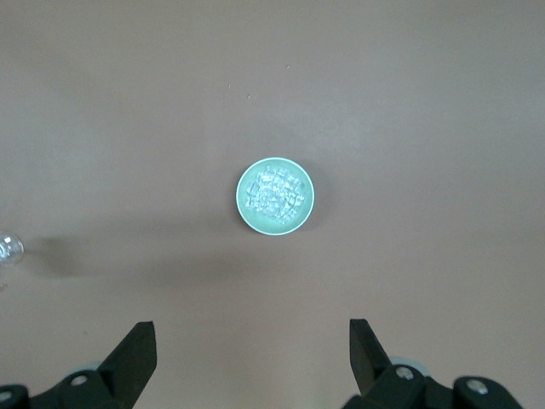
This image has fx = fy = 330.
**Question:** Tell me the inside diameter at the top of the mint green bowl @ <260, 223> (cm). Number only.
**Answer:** 12.7

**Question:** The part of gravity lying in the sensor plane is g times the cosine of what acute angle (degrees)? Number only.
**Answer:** 83

